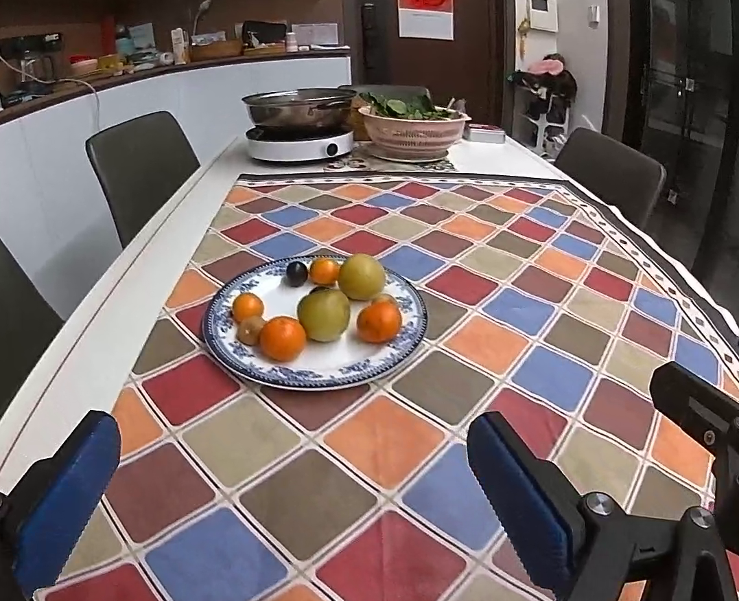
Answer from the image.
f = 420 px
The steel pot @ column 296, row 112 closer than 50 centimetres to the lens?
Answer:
no
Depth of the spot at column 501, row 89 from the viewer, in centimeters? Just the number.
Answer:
223.2
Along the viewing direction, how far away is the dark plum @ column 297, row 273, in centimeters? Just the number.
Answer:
45.9
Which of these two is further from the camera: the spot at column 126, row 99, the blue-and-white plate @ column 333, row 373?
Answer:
spot at column 126, row 99
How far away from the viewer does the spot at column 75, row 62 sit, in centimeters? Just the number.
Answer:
125.1
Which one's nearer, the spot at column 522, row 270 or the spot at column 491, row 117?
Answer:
spot at column 522, row 270
